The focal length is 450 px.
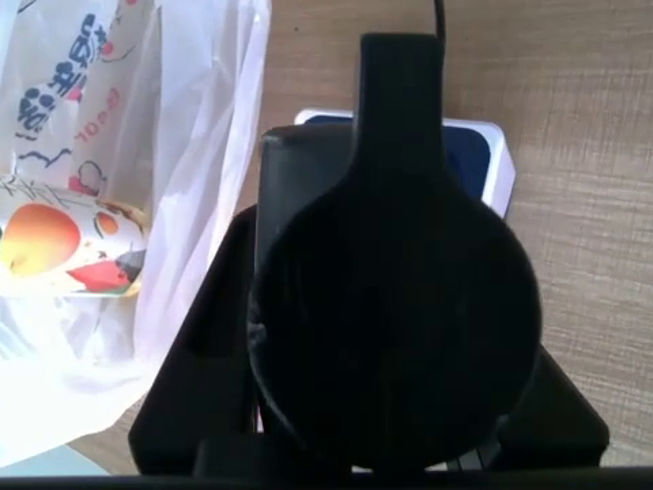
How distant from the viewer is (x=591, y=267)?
0.686 feet

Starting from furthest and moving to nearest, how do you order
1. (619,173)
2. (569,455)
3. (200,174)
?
(200,174) > (619,173) > (569,455)

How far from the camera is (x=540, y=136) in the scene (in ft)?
0.741

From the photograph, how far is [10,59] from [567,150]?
0.324 metres

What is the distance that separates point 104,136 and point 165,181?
78 mm

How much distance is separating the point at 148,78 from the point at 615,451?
355 mm

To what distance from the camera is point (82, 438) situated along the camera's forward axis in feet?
1.003

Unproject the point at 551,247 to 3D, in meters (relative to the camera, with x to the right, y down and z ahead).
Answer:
(0.105, 0.001, 0.216)

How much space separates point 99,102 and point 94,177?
0.057 meters

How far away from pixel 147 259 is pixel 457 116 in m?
0.205

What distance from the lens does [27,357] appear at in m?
0.247

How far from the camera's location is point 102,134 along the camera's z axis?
1.062 ft

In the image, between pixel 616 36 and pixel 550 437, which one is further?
pixel 616 36

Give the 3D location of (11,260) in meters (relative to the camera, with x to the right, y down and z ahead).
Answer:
(-0.168, 0.008, 0.223)

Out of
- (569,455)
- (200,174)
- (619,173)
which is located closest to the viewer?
(569,455)

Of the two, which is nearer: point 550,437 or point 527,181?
point 550,437

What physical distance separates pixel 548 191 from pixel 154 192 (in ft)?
0.787

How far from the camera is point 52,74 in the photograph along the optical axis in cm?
28.0

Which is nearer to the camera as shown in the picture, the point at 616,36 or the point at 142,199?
the point at 616,36

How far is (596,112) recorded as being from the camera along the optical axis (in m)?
0.218

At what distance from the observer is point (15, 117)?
273 mm

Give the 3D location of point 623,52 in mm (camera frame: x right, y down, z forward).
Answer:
(140, -91, 218)

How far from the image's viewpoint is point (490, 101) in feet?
0.780
